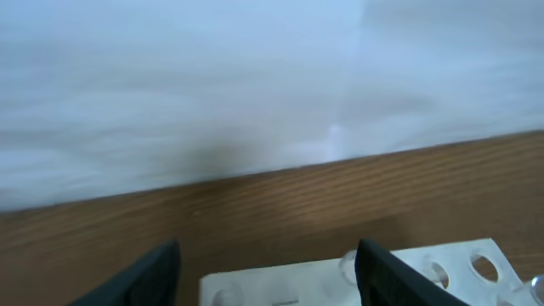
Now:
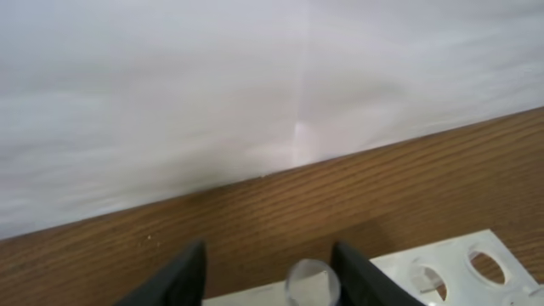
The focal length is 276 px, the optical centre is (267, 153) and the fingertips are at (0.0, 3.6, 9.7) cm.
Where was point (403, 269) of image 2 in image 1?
[416, 262]
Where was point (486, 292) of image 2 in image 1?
[480, 287]
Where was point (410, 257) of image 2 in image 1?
[422, 253]
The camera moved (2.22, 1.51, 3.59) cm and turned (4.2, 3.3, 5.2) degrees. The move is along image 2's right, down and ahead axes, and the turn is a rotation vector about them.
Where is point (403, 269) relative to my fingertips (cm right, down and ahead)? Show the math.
Match in image 1: (416, 262)
Lens distortion: small
Corrected for the turn = (416, 262) rotated by (-4.2, -3.3, -5.2) degrees = (410, 269)
Disparity in x = 410 − 403 = 7 px, too small to triangulate
Estimated depth ≈ 12.7 cm
Right of the camera = (x − centre x) × depth ÷ focal length = (403 − 267) × 12.7 ÷ 276 = 6.3 cm
Down from the camera = (y − centre y) × depth ÷ focal length = (269 − 153) × 12.7 ÷ 276 = 5.3 cm
From the fingertips = (right, down, depth) − fingertips = (6.3, 5.3, 12.7) − (0.0, 3.6, 9.7) = (6.3, 1.7, 3.0) cm
Would the fingertips close on that exact spot? no
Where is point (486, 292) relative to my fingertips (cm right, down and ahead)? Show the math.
Match in image 1: (480, 287)
Lens distortion: small
Corrected for the turn = (480, 287) rotated by (-4.2, -3.3, -5.2) degrees = (475, 287)
Disparity in x = 475 − 486 = -11 px
Pixels from centre = 475 − 267 = 208 px
Depth = (focal length × move right − pixels from centre × move ahead) ÷ disparity = (276 × 2.22 − 208 × 3.59) ÷ (-11) = (612.72 − 746.72) ÷ (-11) = -134 ÷ (-11) = 12.2 cm
Right of the camera = (x − centre x) × depth ÷ focal length = (486 − 267) × 12.2 ÷ 276 = 9.7 cm
Down from the camera = (y − centre y) × depth ÷ focal length = (292 − 153) × 12.2 ÷ 276 = 6.1 cm
From the fingertips = (right, down, depth) − fingertips = (9.7, 6.1, 12.2) − (0.0, 3.6, 9.7) = (9.7, 2.5, 2.5) cm
Would the fingertips close on that exact spot? no
